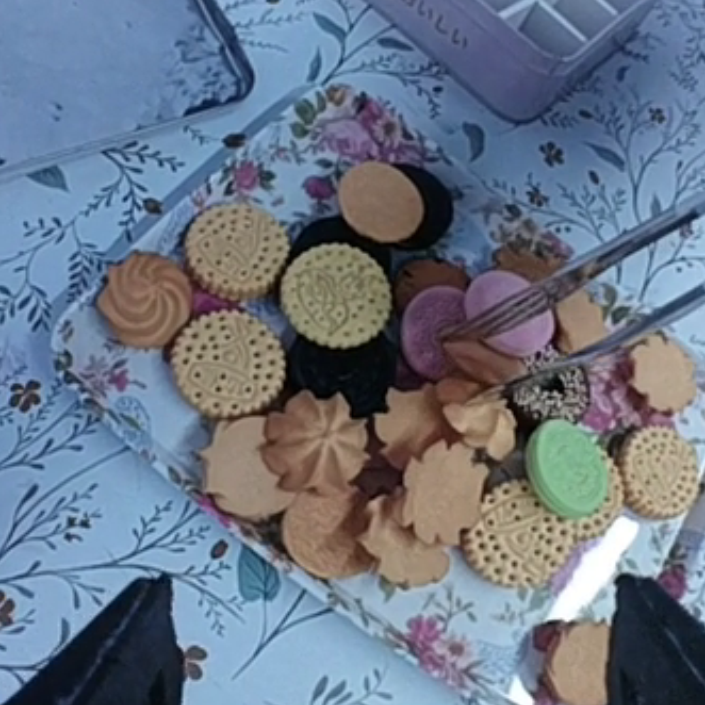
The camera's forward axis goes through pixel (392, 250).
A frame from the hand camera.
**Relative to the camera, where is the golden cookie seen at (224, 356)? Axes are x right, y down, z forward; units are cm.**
(-6.9, 4.4, 29.2)

